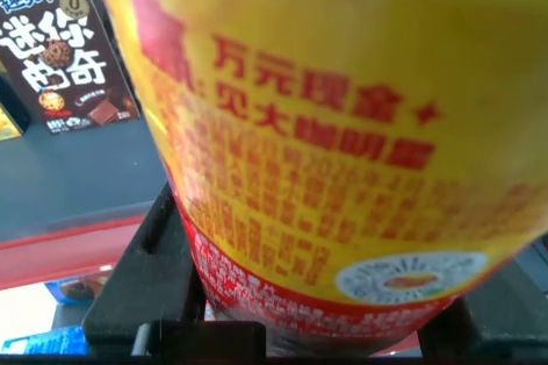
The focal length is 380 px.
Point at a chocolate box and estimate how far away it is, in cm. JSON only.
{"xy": [27, 0], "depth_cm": 27.4}
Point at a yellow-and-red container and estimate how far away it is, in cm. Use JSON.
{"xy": [390, 90], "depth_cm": 3.3}
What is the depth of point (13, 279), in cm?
29.3
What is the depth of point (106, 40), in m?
0.307
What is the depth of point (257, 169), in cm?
4.3
